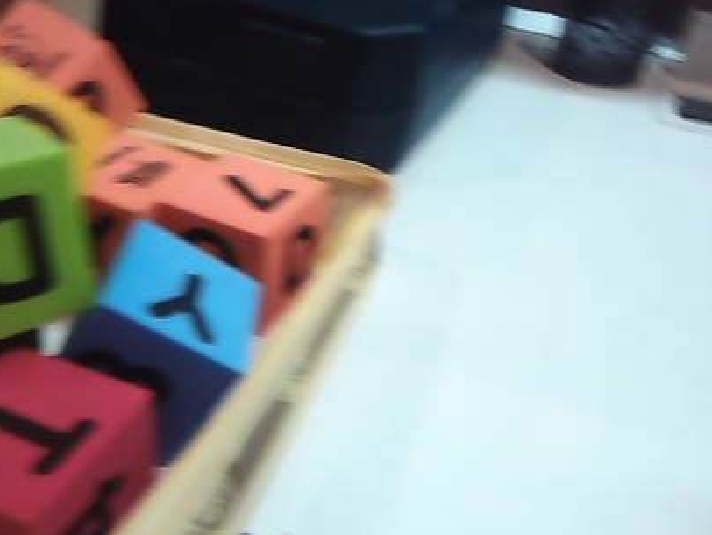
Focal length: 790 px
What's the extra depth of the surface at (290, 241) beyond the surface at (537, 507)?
Around 4.3cm

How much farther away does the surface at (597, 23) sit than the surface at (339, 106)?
Around 18.2cm

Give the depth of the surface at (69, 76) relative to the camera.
Around 33.8cm

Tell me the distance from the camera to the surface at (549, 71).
Around 64.0cm

